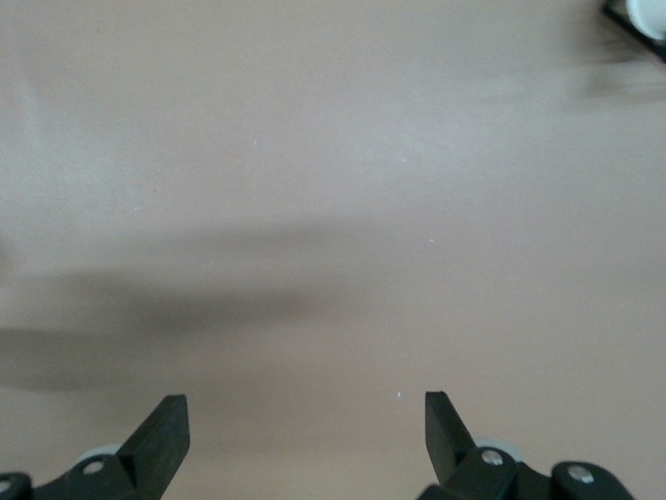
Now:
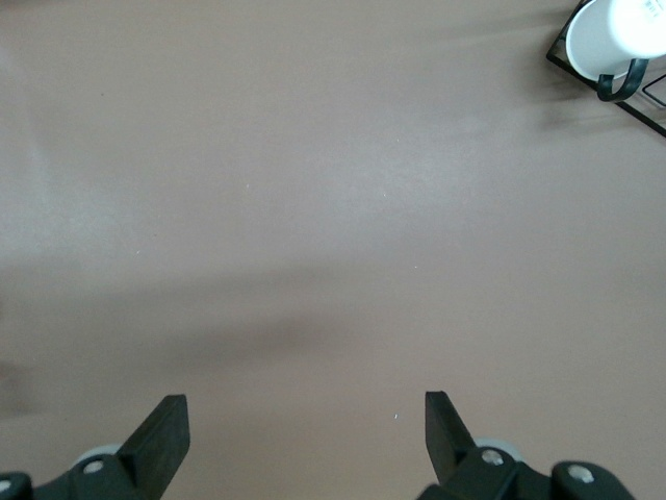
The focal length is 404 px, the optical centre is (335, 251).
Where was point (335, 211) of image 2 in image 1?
[349, 176]
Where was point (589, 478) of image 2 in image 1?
on the gripper
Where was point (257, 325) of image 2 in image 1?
[259, 292]
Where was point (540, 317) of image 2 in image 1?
[560, 301]
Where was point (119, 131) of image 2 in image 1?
[116, 74]
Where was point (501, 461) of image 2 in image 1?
on the gripper
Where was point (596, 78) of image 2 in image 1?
[660, 36]
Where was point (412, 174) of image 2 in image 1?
[436, 139]
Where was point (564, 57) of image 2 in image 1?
[622, 11]
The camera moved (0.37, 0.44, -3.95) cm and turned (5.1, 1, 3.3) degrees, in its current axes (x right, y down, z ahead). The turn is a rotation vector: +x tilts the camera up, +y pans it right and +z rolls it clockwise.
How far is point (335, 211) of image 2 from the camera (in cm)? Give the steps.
Match in image 1: (349, 176)
Lens distortion: small
With the camera's turn undone = (349, 176) rotated by (-5.1, -1, -3.3) degrees = (339, 212)
Disparity in x = 339 - 335 = 4 px, too small to triangulate
Estimated depth ≈ 57.8 cm
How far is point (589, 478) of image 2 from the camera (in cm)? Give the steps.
Match in image 1: it moves with the camera, so can't triangulate
Estimated depth ≈ 9.2 cm
